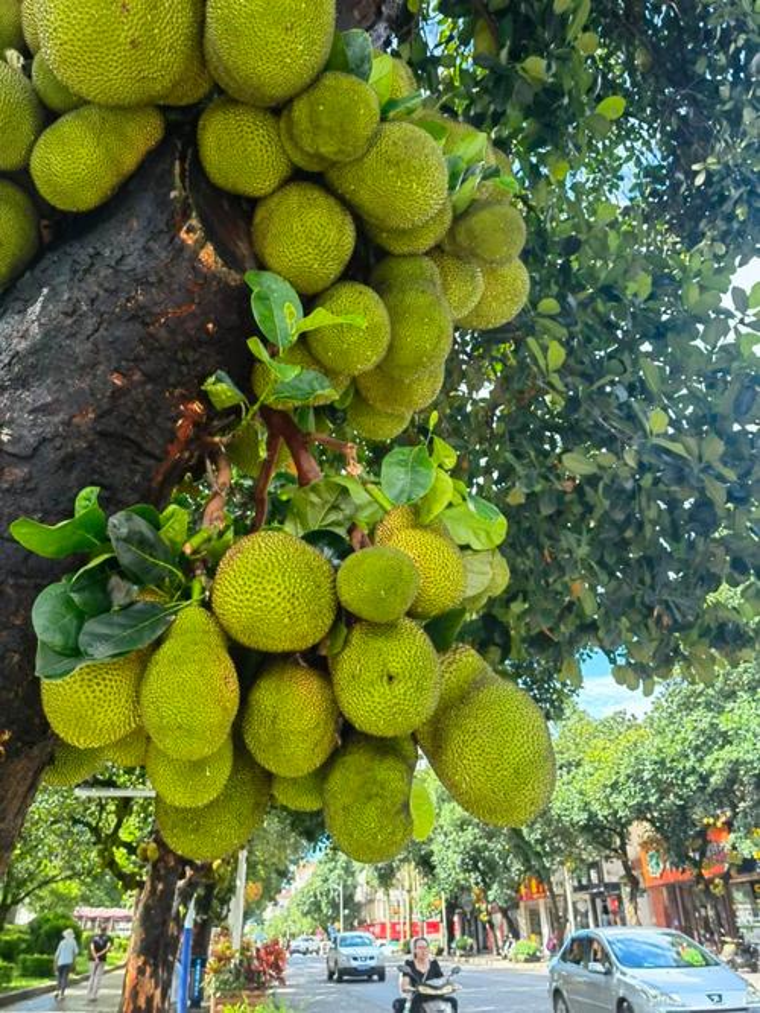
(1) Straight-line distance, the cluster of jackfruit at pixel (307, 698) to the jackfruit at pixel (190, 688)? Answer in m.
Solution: 0.23
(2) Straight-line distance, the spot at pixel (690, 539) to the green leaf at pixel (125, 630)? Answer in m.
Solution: 1.89
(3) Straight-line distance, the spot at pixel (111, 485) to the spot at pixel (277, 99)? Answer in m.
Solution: 0.87
